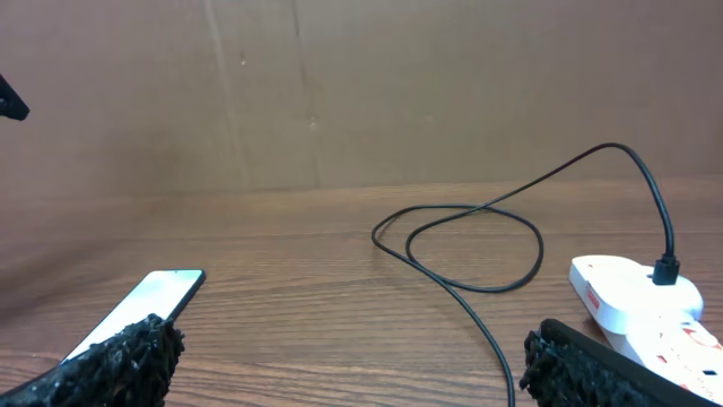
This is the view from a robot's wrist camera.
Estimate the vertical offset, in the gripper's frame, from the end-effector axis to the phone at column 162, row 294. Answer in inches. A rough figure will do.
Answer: Down: 8 inches
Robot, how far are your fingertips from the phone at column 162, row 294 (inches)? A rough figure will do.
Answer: Roughly 15 inches
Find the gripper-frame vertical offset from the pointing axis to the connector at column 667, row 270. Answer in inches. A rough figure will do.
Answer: Down: 3 inches
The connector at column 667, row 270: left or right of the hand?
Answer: Right
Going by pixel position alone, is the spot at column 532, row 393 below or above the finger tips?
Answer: Below
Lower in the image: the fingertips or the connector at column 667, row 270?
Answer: The fingertips
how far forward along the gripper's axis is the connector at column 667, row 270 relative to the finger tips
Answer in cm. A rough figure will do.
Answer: Roughly 15 centimeters
